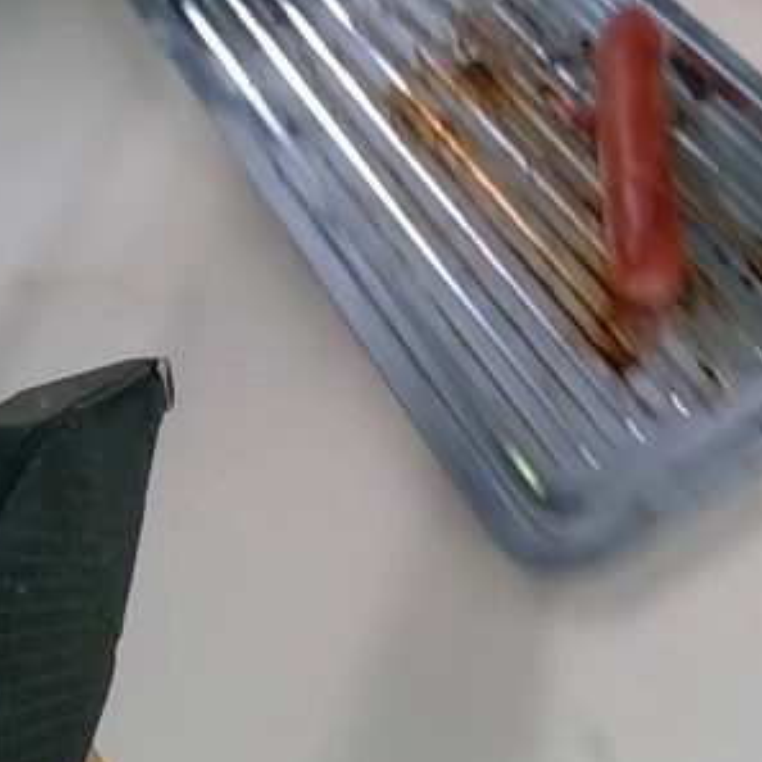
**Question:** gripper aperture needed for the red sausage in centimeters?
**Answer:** 1.9 cm

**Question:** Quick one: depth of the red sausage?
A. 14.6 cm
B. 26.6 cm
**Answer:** B

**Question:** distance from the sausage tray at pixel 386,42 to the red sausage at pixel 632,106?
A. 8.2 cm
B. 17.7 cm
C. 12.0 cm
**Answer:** A

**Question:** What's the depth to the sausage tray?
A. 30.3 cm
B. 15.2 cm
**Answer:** A

